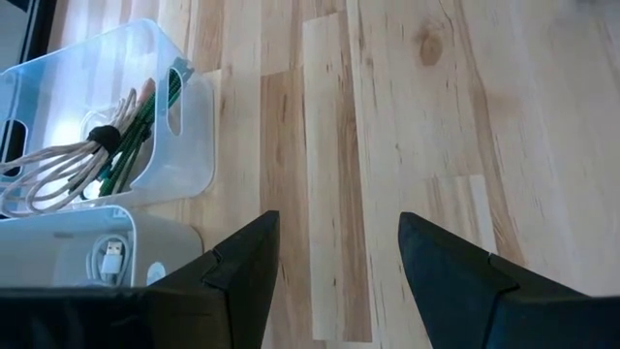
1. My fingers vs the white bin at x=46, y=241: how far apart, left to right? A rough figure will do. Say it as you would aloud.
left two hundred seventy-seven millimetres
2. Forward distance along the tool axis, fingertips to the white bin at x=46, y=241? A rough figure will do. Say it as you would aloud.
one hundred seventy-two millimetres
